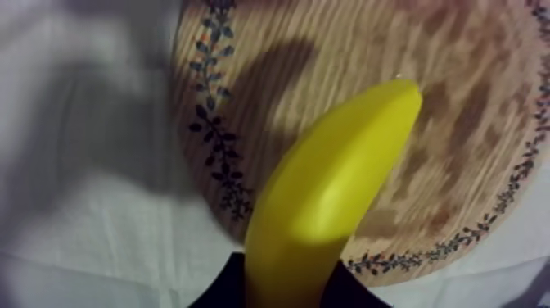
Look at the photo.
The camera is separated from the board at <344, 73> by 196 mm.
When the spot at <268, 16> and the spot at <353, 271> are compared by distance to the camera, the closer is the spot at <268, 16>.
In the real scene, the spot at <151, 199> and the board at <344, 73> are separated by 164 mm, point to point.
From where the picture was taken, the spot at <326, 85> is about 198 mm away.
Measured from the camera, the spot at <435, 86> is 202 mm away.
